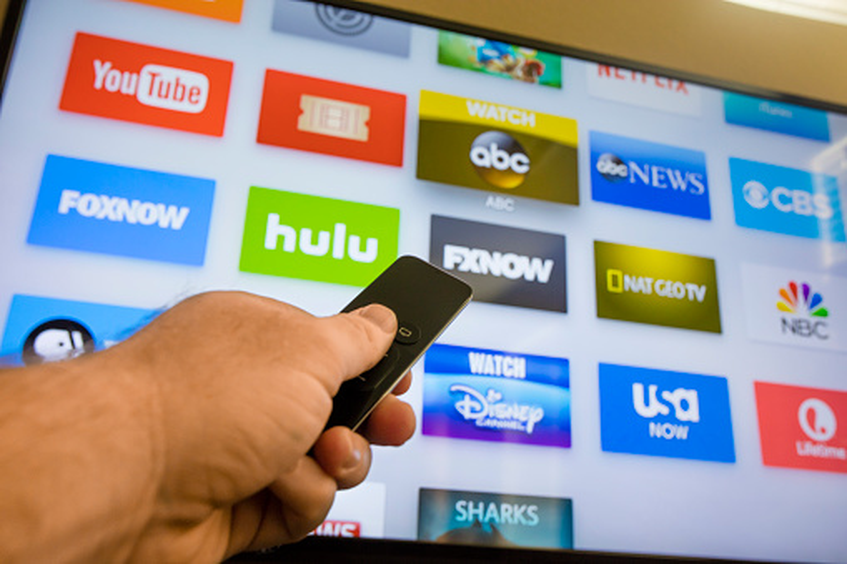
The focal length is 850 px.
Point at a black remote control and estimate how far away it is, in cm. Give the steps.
Pixel: (413, 336)
Edges: (343, 425), (438, 268)
Size in pixels = √((438 − 343)² + (425 − 268)²) = 184 px
Real size ≈ 8.8 cm
Distance from the camera = focal length × real size ÷ size in pixels = 850 × 8.8 ÷ 184 = 40.7 cm
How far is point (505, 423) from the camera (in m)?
0.527
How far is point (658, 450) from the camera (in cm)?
55.1
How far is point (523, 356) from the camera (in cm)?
54.3
